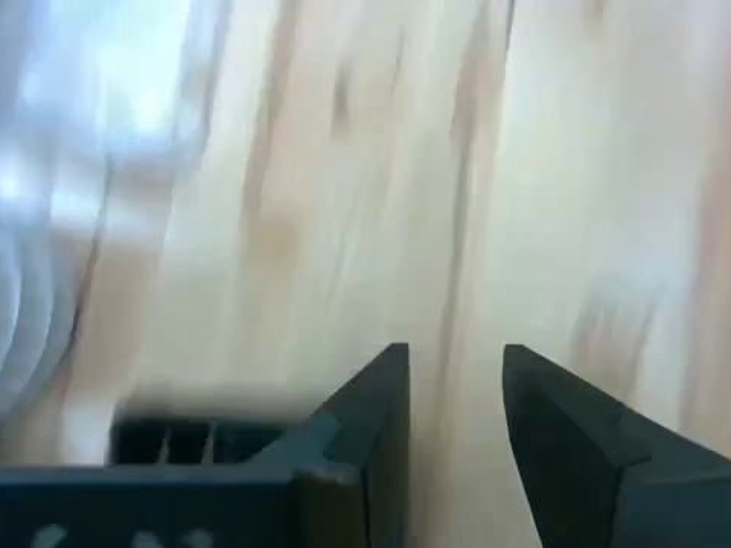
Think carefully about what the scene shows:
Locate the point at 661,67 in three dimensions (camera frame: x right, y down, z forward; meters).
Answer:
(0.135, -0.094, 0.212)

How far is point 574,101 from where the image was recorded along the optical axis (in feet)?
0.73

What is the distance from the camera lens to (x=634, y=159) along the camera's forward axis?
0.21 metres

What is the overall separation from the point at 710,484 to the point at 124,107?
348mm

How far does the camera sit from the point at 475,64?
0.24 meters

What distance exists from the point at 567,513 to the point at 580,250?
6.49 inches

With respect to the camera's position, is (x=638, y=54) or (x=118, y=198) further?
(x=118, y=198)

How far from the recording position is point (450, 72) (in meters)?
0.25

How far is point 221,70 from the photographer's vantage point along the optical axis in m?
0.29

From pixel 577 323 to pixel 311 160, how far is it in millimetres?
157

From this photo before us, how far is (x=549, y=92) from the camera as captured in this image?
0.23 meters

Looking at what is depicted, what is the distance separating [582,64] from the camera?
0.22 metres

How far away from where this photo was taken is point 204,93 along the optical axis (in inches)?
11.66

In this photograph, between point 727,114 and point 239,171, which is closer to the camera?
point 727,114

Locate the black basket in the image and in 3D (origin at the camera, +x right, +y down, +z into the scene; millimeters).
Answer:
(188,439), at (-69, 65, 201)

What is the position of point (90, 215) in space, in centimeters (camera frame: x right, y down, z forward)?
(-16.3, -3.5, 31.1)

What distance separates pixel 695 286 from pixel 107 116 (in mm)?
338

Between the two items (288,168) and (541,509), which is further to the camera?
(288,168)
